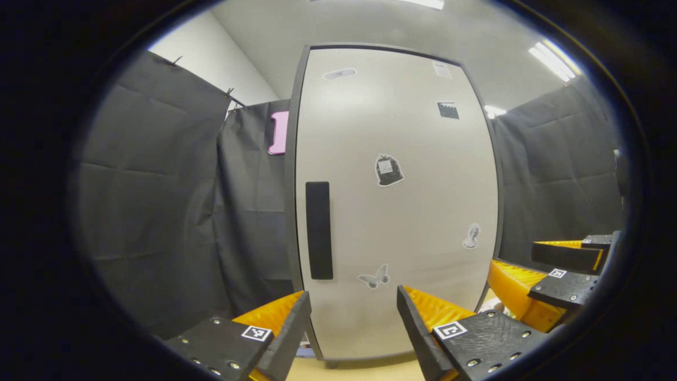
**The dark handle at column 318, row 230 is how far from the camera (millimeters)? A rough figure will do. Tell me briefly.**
I'd estimate 238 millimetres.

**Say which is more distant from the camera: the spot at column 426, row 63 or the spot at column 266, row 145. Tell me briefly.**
The spot at column 266, row 145 is further.

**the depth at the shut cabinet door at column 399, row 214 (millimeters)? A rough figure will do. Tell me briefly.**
262 millimetres.

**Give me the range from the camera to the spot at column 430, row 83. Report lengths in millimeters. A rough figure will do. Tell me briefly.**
278 millimetres from the camera.

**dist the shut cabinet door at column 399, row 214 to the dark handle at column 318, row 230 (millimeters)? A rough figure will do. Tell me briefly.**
About 121 millimetres, straight-line.

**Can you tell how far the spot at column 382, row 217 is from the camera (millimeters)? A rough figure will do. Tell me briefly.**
About 262 millimetres from the camera.

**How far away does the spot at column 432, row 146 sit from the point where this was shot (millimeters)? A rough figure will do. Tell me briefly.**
The spot at column 432, row 146 sits about 268 millimetres away.

